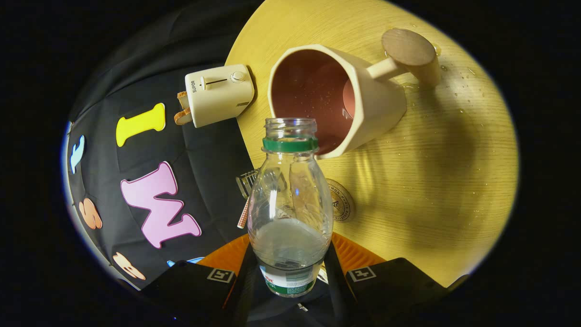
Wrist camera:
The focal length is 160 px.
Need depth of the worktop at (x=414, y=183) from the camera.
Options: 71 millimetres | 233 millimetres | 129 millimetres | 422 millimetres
129 millimetres
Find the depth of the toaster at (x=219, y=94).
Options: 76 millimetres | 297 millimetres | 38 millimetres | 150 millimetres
297 millimetres
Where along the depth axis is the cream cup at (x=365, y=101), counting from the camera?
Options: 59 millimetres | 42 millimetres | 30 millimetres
59 millimetres
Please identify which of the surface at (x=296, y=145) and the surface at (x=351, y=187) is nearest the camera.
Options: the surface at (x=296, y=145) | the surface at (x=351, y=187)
the surface at (x=296, y=145)
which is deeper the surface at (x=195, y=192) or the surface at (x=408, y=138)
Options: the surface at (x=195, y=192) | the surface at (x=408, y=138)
the surface at (x=195, y=192)
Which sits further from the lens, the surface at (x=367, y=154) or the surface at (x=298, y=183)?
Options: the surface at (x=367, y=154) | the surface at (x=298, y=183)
the surface at (x=367, y=154)
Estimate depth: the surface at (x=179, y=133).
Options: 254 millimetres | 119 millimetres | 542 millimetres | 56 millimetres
542 millimetres
